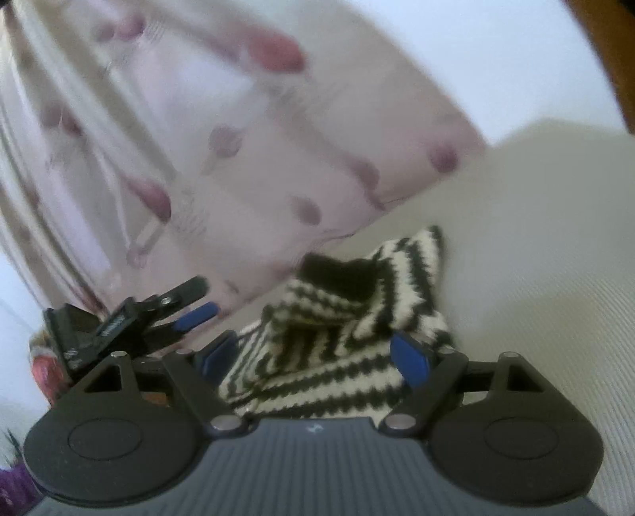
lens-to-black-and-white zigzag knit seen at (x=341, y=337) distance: 30 cm.
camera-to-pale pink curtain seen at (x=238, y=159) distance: 59 cm.
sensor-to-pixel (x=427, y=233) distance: 35 cm.
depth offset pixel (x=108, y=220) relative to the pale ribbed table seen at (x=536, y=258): 54 cm.
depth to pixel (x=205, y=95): 53 cm.
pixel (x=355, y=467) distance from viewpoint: 4 cm.
